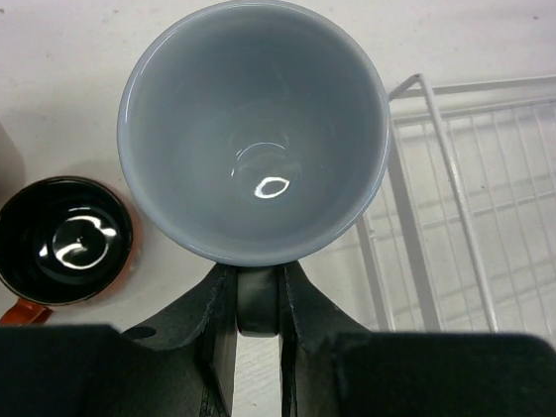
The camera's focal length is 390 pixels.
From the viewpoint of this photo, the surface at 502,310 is 37.2 centimeters away.
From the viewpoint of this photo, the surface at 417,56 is 38.8 centimeters away.
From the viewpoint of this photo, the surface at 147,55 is 12.1 centimeters away.
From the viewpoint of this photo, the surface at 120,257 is 26.2 centimeters away.
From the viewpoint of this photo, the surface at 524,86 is 42.6 centimeters away.
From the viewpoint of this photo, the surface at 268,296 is 12.1 centimeters away.
